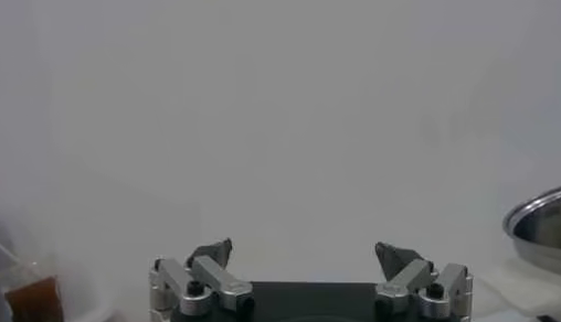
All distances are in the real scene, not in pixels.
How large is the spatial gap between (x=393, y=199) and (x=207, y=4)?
464 mm

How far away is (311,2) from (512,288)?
516 millimetres

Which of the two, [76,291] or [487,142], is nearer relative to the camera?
[487,142]

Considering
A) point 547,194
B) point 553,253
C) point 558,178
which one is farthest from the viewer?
point 558,178

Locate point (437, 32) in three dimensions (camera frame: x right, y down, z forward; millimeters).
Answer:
(262, -213, 592)

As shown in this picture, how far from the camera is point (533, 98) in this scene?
57.6 centimetres

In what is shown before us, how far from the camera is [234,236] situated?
0.64m

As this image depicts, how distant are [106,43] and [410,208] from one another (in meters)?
0.61

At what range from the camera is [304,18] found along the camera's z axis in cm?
61.6

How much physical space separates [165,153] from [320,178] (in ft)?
0.91

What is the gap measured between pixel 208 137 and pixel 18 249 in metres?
0.42

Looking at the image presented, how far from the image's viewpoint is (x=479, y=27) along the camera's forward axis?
585 millimetres

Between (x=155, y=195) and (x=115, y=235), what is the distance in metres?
0.11

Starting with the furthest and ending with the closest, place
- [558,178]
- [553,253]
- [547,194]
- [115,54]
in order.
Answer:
[115,54]
[558,178]
[547,194]
[553,253]

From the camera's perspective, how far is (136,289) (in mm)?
664

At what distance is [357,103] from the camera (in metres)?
0.61

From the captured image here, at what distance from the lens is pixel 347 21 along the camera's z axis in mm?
608

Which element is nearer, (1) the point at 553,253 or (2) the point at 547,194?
(1) the point at 553,253

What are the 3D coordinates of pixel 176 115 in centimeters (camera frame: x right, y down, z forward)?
(-18.3, -8.1, 64.5)

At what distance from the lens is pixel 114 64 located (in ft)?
2.15

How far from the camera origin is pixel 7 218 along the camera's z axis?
27.03 inches

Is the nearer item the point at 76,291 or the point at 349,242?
the point at 349,242

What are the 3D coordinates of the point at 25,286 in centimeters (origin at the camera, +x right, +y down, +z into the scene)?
(-41.9, 20.6, 60.5)
